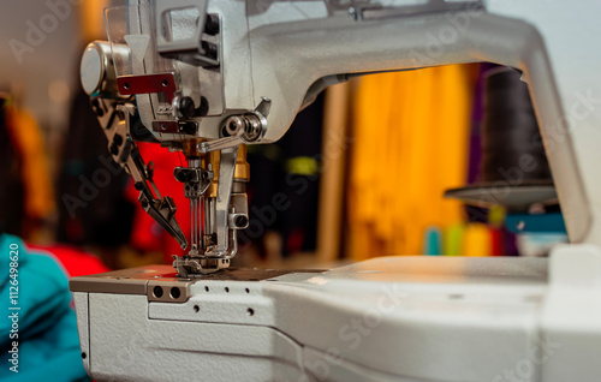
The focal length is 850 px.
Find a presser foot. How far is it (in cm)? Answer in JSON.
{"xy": [198, 266], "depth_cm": 50.0}
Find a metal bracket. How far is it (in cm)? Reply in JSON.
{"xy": [148, 84], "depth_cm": 49.3}
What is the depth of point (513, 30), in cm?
45.4
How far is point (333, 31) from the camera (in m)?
0.48
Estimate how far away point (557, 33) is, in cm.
44.7
